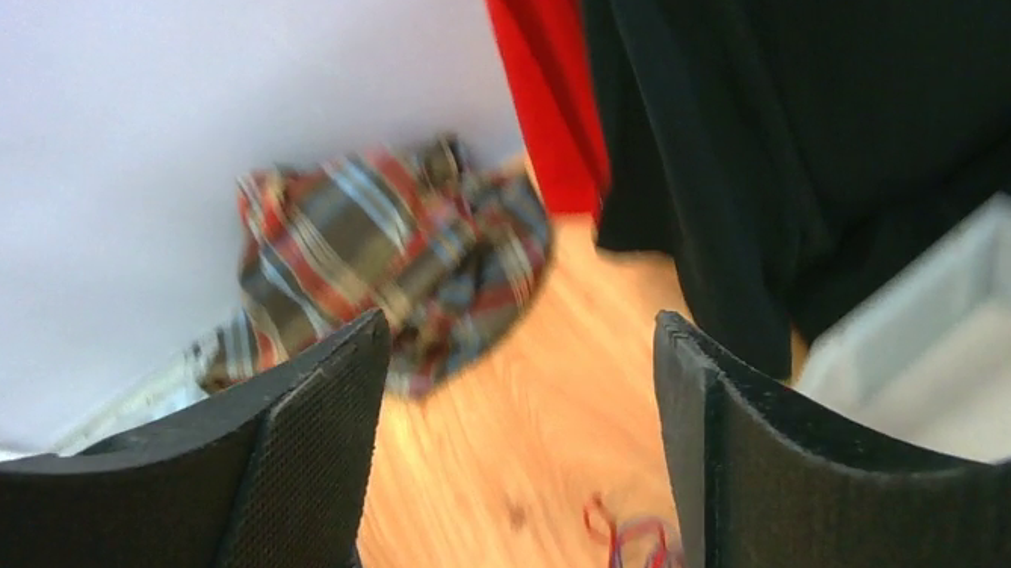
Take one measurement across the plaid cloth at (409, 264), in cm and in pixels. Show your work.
Actual span: about 26.6 cm
Edge pixels: (243, 261), (543, 268)
Apparent span = sqrt((543 - 243)^2 + (268 - 261)^2) = 300 px
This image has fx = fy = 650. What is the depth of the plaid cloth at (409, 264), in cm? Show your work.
Depth = focal length * actual span / apparent span = 650 * 26.6 / 300 = 57.6 cm
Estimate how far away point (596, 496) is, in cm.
43.2
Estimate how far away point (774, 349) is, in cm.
30.9
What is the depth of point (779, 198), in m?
0.296
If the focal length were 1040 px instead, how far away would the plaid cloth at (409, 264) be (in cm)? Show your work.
Depth = focal length * actual span / apparent span = 1040 * 26.6 / 300 = 92.2 cm
